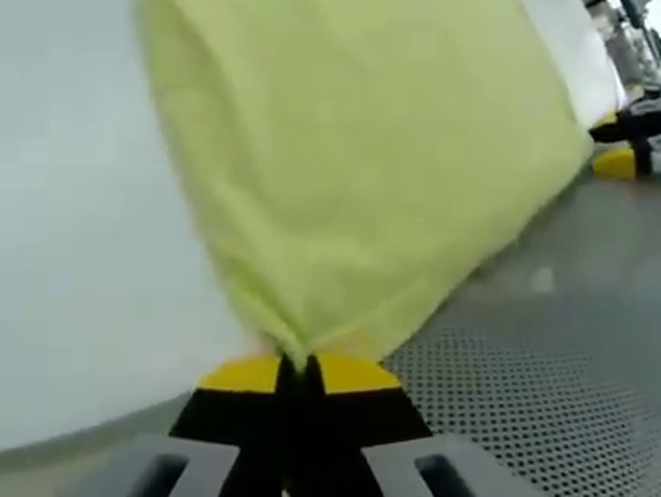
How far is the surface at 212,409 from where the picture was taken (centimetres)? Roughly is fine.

8 cm

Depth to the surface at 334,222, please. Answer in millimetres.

133 mm

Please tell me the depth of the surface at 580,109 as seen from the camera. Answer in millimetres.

293 mm

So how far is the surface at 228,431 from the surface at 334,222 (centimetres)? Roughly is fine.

9 cm

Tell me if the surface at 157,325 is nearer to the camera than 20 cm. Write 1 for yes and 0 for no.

1

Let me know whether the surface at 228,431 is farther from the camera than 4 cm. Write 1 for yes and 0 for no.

1

